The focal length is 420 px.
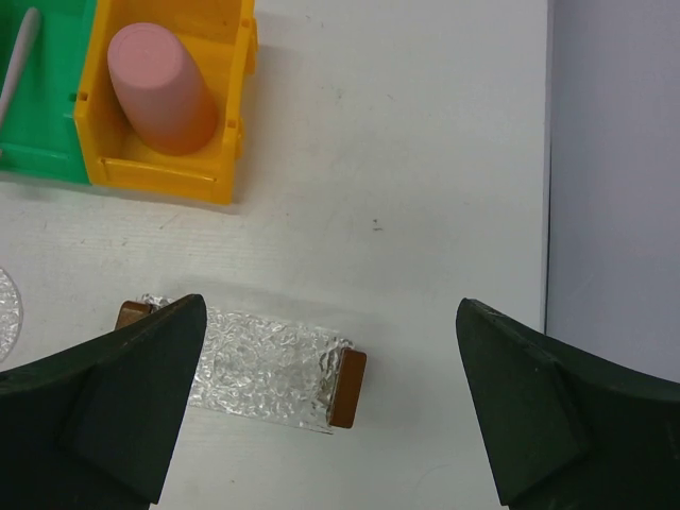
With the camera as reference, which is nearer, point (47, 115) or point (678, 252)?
point (678, 252)

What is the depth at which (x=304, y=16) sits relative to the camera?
43.6 centimetres

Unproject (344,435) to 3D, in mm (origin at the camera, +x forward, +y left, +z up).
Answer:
(392, -7, -171)

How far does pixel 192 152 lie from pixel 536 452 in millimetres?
381

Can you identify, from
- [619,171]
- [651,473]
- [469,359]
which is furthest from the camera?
[619,171]

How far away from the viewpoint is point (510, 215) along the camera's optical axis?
0.442m

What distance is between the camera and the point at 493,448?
0.114 metres

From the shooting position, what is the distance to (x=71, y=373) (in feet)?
0.253

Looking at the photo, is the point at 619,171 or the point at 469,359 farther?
the point at 619,171

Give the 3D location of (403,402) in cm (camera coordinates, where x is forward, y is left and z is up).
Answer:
(40.3, -6.3, -14.4)

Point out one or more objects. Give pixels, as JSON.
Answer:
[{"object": "tray", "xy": [225, 106]}]

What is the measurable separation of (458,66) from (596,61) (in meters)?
0.153

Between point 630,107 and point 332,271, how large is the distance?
334 millimetres

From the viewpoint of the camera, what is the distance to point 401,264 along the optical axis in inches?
16.50

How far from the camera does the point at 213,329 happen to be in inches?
15.22

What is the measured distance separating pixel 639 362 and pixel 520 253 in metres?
0.142

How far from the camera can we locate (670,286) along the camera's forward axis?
0.343 meters

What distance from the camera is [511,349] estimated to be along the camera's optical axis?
103mm
